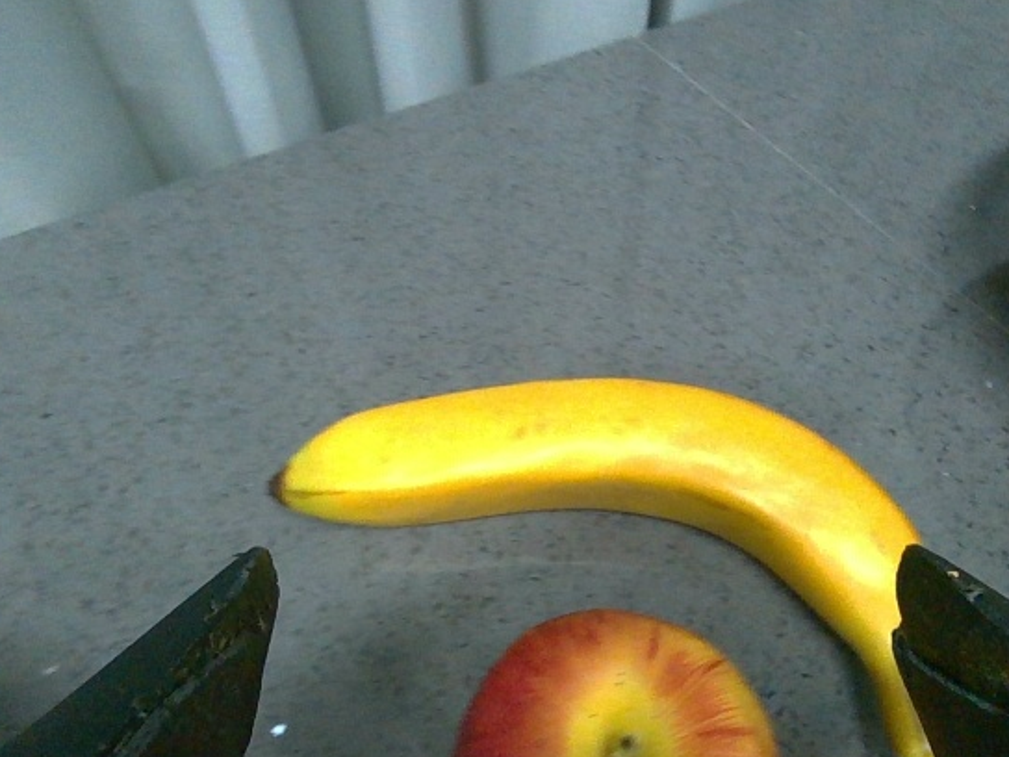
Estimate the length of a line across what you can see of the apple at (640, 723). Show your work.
Physical size ≈ 5.7 cm
Endpoints: (462, 723), (768, 723)
Size in the image = 768 - 462 = 306 px
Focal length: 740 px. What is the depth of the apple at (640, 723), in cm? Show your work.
Distance = focal length · physical size / size in the image = 740 · 5.7 / 306 = 13.8 cm
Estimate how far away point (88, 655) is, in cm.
20.5
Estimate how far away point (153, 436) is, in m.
0.249
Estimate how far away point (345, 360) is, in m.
0.268
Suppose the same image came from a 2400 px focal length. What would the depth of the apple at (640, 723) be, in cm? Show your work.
Distance = focal length · physical size / size in the image = 2400 · 5.7 / 306 = 44.7 cm
